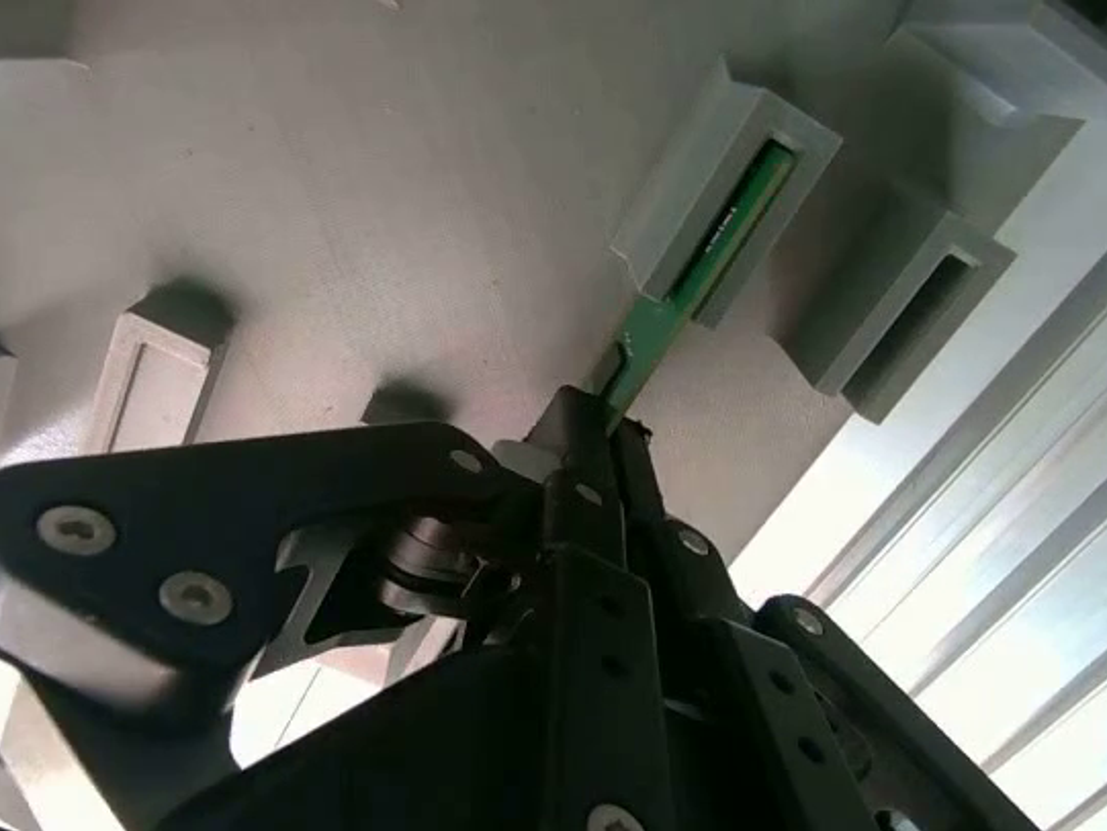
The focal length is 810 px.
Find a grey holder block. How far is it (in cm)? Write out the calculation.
Position in the image: (733, 117)
Edges: (658, 297), (781, 101)
Size in pixels = sqrt((781 - 658)^2 + (297 - 101)^2) = 231 px
Actual size ≈ 3.4 cm
Depth = focal length * actual size / size in pixels = 810 * 3.4 / 231 = 11.9 cm
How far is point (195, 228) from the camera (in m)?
0.151
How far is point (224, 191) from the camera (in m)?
0.147
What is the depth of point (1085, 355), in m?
0.168
